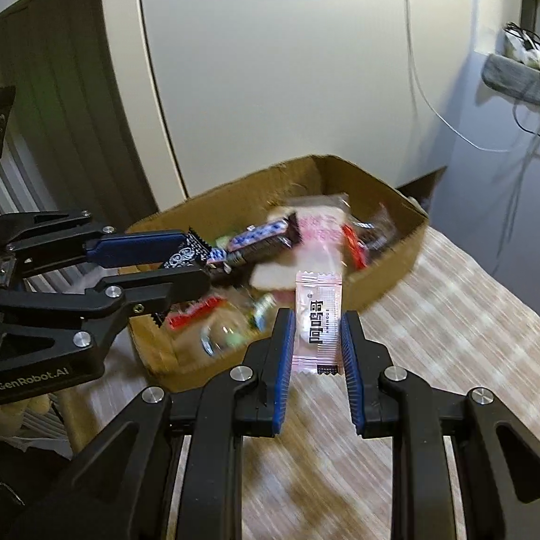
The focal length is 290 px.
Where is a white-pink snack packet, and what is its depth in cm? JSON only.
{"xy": [318, 290], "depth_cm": 13.3}
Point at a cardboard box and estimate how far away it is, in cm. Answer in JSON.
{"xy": [240, 203], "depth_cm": 31.5}
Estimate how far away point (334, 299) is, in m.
0.13
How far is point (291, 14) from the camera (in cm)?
27.3
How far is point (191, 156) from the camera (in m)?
0.33
